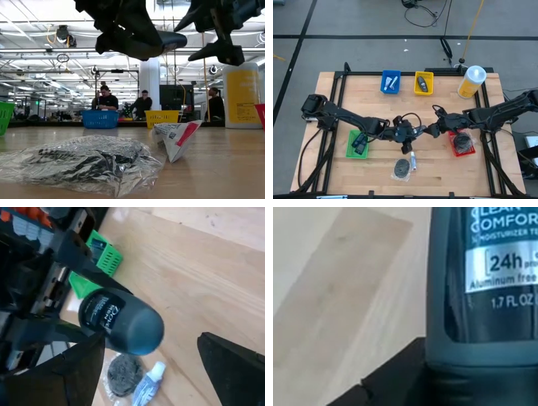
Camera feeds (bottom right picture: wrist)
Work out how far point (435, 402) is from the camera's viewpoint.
Roughly 8.2 centimetres.

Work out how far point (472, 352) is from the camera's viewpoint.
Roughly 7.6 centimetres.

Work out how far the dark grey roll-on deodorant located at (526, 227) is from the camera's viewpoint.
Roughly 7.8 centimetres.

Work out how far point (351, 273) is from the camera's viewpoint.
Roughly 27.8 centimetres.

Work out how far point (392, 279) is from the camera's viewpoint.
Roughly 27.4 centimetres.

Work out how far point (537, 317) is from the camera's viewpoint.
Roughly 7.4 centimetres.

